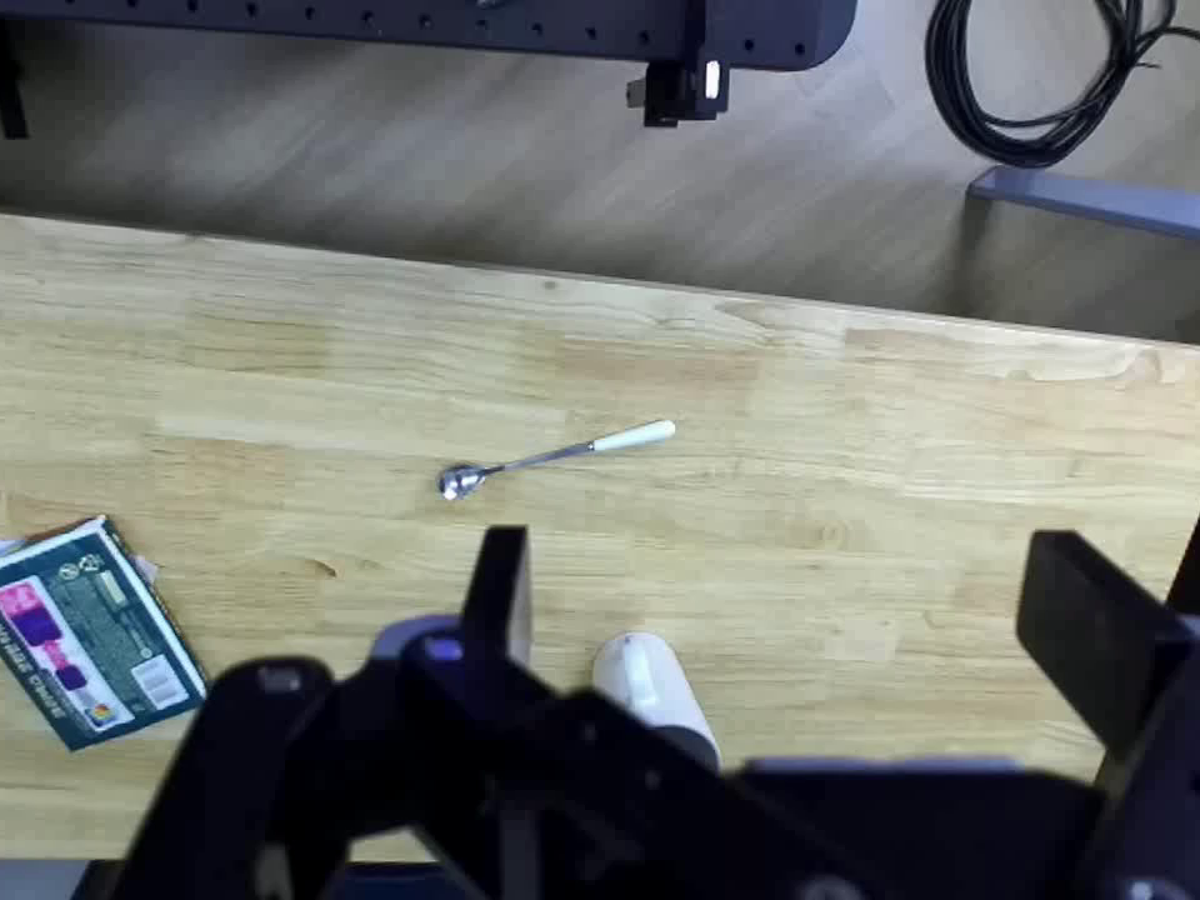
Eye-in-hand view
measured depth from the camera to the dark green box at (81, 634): 0.651 metres
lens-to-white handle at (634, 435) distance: 0.670 metres
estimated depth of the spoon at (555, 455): 0.673 metres
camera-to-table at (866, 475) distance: 0.710 metres
